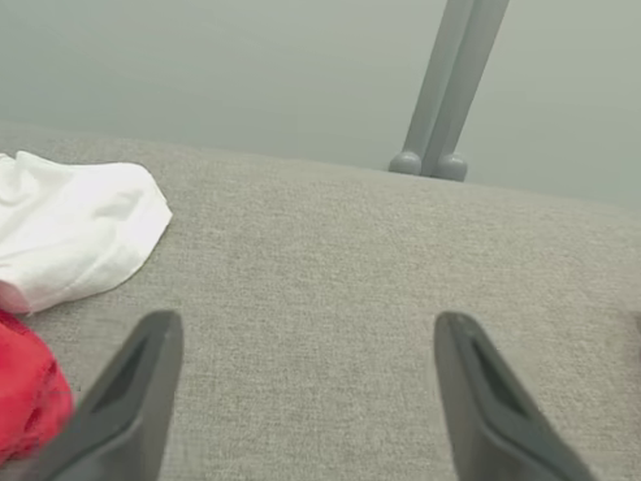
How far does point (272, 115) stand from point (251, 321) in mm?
457

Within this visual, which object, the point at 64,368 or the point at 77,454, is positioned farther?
the point at 64,368

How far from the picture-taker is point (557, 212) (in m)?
0.417

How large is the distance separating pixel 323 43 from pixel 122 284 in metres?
0.451

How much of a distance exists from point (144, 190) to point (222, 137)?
39.8 cm

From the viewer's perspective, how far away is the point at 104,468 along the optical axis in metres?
0.075

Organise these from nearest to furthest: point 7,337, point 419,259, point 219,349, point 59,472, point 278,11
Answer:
point 59,472 → point 7,337 → point 219,349 → point 419,259 → point 278,11

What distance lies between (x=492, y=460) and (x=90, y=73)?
2.057 feet

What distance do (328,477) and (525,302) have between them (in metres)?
0.157

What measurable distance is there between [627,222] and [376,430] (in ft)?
0.918

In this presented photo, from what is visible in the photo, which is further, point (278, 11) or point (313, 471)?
point (278, 11)

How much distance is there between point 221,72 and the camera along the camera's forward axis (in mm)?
651

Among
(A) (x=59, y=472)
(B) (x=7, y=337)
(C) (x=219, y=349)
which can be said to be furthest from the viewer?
(C) (x=219, y=349)

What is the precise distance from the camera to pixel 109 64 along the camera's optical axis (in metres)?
0.624

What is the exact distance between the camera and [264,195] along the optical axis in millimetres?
362

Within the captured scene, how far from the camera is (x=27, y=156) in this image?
0.972 ft

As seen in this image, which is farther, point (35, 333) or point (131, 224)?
point (131, 224)

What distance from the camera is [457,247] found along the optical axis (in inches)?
13.82

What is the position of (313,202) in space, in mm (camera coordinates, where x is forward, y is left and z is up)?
(367, 3, 22)

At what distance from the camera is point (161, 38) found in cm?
62.1

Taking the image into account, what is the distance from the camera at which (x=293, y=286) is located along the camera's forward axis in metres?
0.289

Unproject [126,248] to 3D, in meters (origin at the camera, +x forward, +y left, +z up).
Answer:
(0.271, 0.083, -0.004)

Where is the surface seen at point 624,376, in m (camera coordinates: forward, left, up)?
(0.285, -0.137, -0.061)
